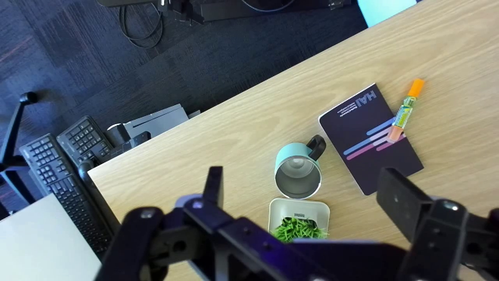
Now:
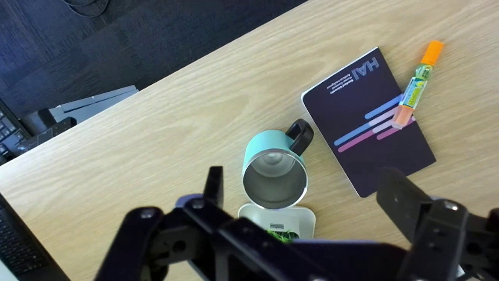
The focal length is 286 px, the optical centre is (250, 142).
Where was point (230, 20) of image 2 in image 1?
[262, 49]
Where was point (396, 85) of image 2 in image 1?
[389, 111]
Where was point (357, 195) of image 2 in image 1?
[362, 194]
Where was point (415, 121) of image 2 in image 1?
[406, 138]
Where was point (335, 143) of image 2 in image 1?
[344, 153]
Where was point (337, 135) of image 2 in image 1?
[346, 147]
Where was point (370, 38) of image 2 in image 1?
[369, 77]
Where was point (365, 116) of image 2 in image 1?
[367, 133]
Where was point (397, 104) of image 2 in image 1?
[391, 125]
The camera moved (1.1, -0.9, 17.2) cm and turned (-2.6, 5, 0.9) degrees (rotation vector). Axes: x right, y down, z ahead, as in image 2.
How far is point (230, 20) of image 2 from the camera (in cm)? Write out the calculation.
In image 1: (262, 49)
Lens distortion: small
Without the rotation = (262, 49) rotated by (2.6, -5, -0.9) degrees = (235, 34)
Parallax in y = 34 - 20 = 14 px
Pixels from centre = 34 - 142 = -108 px
Depth = (focal length * move down - pixels from centre * move ahead) / parallax = (286 * (-0.9) - (-108) * 17.2) / 14 = (-257.4 - (-1857.6)) / 14 = 1600.2 / 14 = 114.3 cm
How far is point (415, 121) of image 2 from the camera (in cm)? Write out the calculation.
In image 1: (406, 138)
Lens distortion: small
Without the rotation = (406, 138) rotated by (2.6, -5, -0.9) degrees = (375, 123)
Parallax in x = 375 - 415 = -40 px
Pixels from centre = 375 - 250 = 125 px
Depth = (focal length * move right - pixels from centre * move ahead) / parallax = (286 * 1.1 - 125 * 17.2) / (-40) = (314.6 - 2150) / (-40) = -1835.4 / (-40) = 45.9 cm
